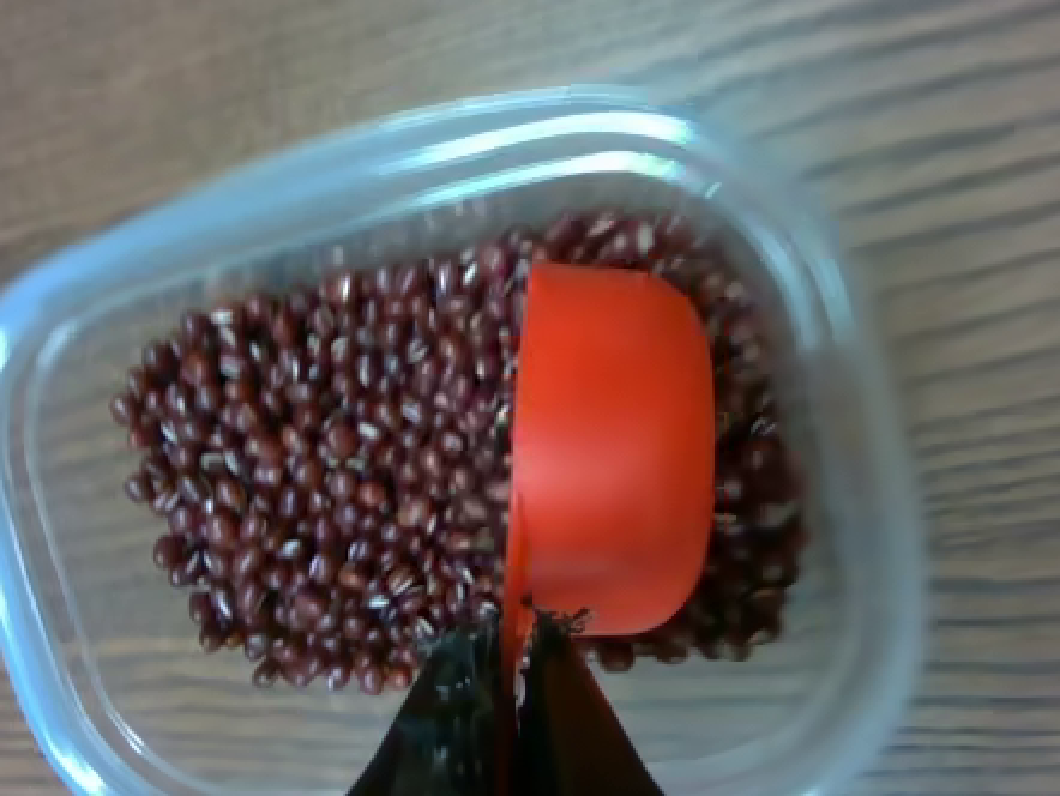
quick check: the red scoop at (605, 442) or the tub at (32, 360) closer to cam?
The red scoop, it seems.
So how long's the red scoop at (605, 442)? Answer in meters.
About 0.060 meters, I think.
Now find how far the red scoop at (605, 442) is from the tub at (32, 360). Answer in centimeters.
Somewhere around 18.7 centimeters.
